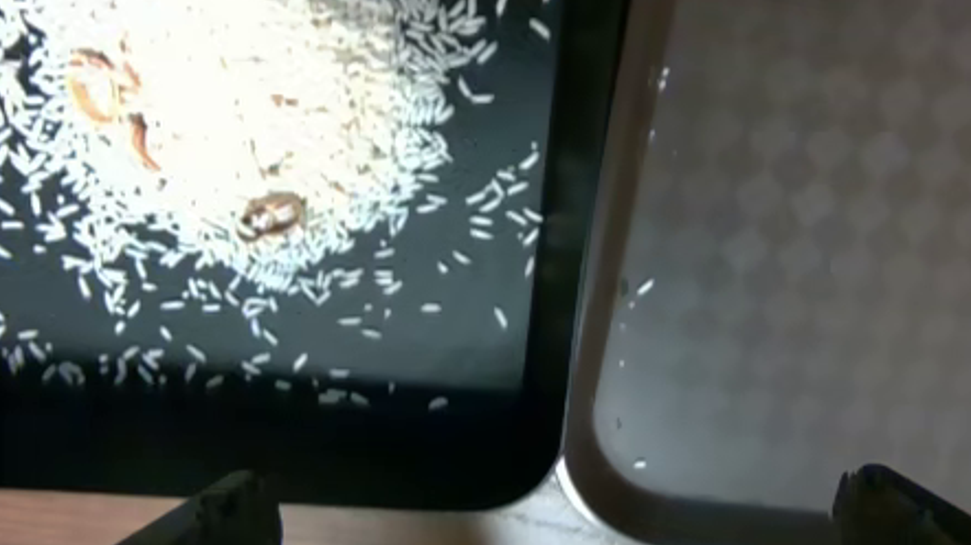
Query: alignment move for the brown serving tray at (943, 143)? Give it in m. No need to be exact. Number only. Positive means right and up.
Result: (0.12, 0.01)
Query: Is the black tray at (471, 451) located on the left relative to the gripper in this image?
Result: Yes
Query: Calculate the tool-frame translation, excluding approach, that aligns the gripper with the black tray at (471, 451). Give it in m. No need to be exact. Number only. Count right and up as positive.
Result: (-0.03, -0.09)
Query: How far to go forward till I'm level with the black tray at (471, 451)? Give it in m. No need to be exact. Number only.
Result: 0.11
